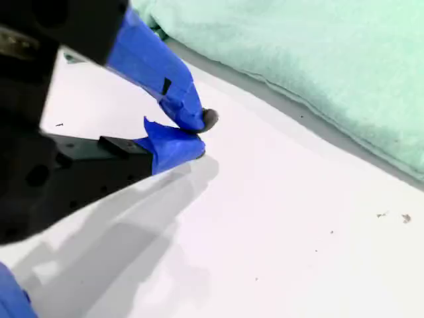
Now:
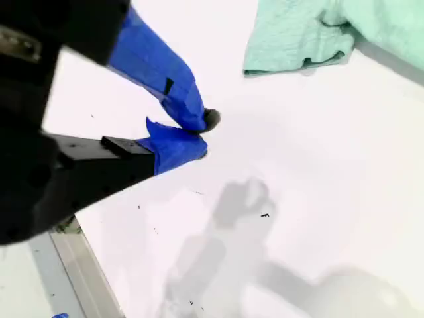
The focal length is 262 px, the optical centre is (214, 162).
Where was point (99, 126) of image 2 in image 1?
out of view
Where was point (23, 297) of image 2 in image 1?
out of view
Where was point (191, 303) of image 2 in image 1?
out of view
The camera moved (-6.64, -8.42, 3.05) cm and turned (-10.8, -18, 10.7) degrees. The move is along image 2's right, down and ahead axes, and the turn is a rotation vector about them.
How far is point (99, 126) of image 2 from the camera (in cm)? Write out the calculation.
In image 1: out of view, so can't triangulate
Depth by eye ≈ 25.3 cm
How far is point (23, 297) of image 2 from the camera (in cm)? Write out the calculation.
In image 1: out of view, so can't triangulate
Depth by eye ≈ 25.6 cm
